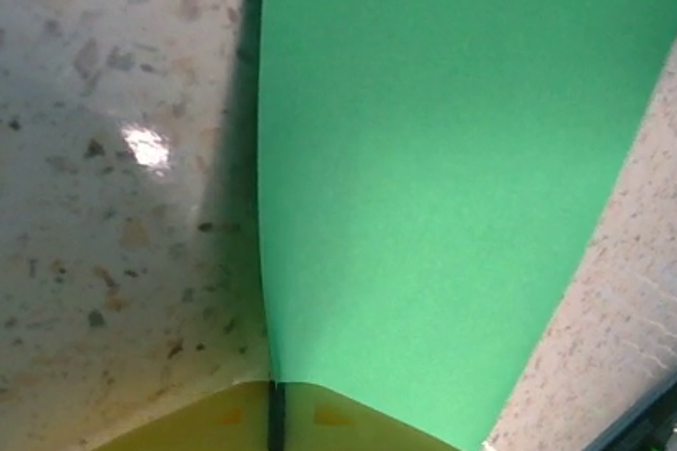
The lateral offset of the green sheet at pixel (449, 86) from the gripper fingertips is three centimetres to the right.
In the gripper's camera frame, the direction toward the green sheet at pixel (449, 86) is up.
The remaining forward travel before the fingers are even with the green sheet at pixel (449, 86) is three centimetres.
